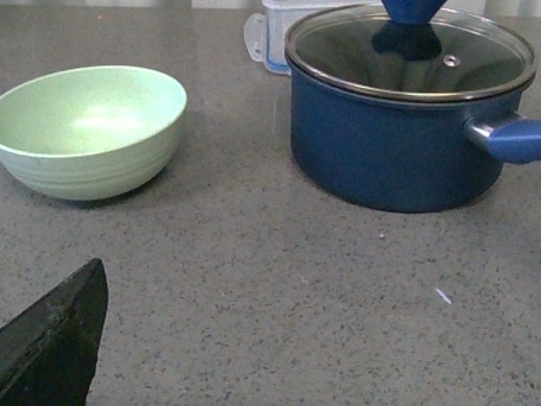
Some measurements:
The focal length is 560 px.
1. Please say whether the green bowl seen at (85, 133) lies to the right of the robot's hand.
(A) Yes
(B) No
B
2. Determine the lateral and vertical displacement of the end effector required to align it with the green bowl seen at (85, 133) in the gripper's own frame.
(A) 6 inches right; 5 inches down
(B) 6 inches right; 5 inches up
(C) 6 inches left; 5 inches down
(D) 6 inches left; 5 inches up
C
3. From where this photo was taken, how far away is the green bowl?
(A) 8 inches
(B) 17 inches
B
